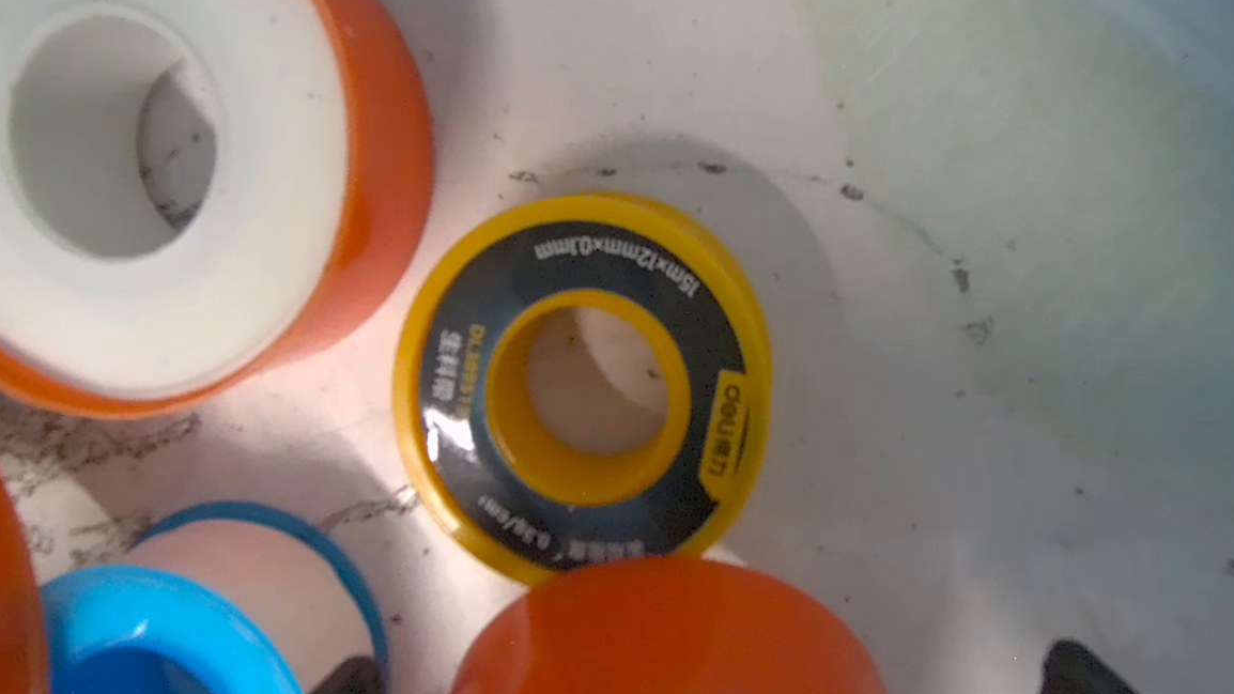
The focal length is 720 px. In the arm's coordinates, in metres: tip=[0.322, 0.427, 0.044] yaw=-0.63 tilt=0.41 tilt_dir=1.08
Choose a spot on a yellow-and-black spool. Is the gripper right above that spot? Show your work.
Yellow-and-black spool: at (544, 508)
Spot straight below the gripper: (707, 575)
Offset right in the picture: about -0.024 m
Offset up in the picture: about 0.017 m
Picture right, in the arm's axes = (cos(yaw), sin(yaw)) = (cos(-0.63), sin(-0.63)) = (0.808, -0.589)
Picture up, in the arm's axes = (-sin(yaw), cos(yaw)) = (0.589, 0.808)
Move = offset right * picture right + offset up * picture up = -0.024 * (0.808, -0.589) + 0.017 * (0.589, 0.808) = (-0.009, 0.028) m
Goal = tip + move = (0.322, 0.427) + (-0.009, 0.028) = (0.313, 0.455) m
Distance to move = sqrt((-0.009)^2 + 0.028^2) = 0.029 m
Lined up (within 0.02 m)? 0.029 >= 0.02, so no
